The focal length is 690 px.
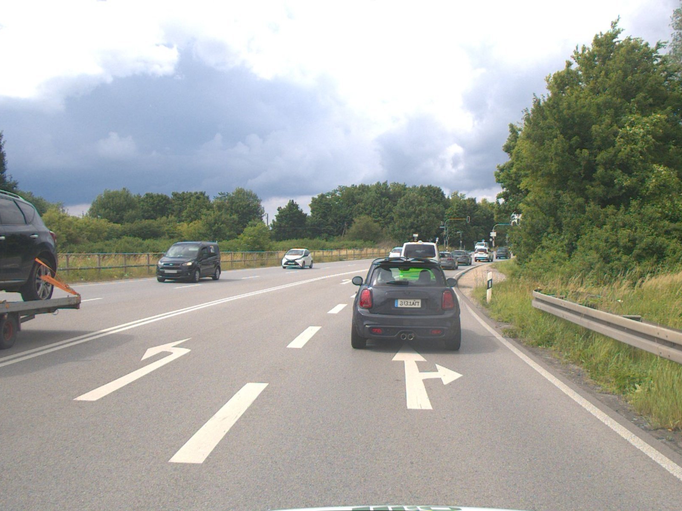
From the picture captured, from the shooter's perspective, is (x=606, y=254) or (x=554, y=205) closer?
(x=606, y=254)

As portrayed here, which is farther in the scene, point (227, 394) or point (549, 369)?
point (549, 369)

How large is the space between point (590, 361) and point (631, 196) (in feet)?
62.0

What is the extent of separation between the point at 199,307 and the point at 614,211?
15967 mm

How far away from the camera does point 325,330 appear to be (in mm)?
13499

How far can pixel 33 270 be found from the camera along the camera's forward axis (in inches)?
425

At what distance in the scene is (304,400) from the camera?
717 cm

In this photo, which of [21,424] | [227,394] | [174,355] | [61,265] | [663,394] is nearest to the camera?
[21,424]

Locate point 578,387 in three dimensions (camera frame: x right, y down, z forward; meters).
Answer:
(2.77, 1.46, 7.91)

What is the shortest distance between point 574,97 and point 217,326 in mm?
18967

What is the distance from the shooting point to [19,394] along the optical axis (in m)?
7.41

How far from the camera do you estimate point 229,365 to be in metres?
9.29

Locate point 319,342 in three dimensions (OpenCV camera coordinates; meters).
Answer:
(-0.36, 1.41, 11.78)

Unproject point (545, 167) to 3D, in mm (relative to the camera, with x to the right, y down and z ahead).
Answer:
(8289, -3407, 27504)

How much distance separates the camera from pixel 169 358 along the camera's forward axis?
978cm

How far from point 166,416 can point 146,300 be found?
49.0 feet

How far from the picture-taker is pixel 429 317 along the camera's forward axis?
33.0ft

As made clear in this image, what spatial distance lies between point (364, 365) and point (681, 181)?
23.5 meters

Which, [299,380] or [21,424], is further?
[299,380]

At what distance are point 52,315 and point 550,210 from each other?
823 inches

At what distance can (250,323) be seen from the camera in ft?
47.4

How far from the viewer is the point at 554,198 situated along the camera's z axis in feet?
92.3

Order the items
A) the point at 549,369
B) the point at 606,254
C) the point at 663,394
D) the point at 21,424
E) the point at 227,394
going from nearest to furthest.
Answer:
the point at 21,424 → the point at 663,394 → the point at 227,394 → the point at 549,369 → the point at 606,254
